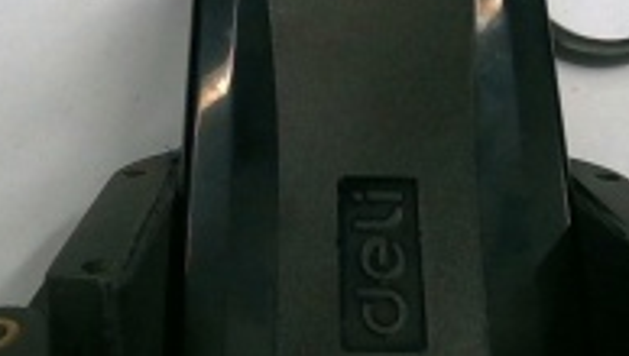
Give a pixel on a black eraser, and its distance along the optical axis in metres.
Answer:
(367, 211), 0.078 metres

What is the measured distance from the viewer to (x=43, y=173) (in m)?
0.122

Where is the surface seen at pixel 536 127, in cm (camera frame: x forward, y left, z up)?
(8.3, -2.6, 0.6)

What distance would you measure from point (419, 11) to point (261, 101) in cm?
2.3

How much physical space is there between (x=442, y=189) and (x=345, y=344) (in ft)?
0.067

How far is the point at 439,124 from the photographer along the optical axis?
8.2cm

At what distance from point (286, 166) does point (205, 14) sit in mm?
22

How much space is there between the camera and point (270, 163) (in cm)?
8.0

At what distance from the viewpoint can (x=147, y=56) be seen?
13.0 cm

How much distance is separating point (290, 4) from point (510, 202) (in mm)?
35

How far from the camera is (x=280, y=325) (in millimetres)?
74

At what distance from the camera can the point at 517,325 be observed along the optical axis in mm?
76

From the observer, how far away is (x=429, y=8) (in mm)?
86

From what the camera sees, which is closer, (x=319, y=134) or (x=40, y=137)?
(x=319, y=134)

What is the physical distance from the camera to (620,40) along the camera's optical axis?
13.3 centimetres

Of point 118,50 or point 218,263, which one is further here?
point 118,50

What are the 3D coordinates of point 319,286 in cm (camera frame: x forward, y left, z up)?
(7.6, 0.0, -1.2)

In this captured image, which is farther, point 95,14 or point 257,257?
point 95,14
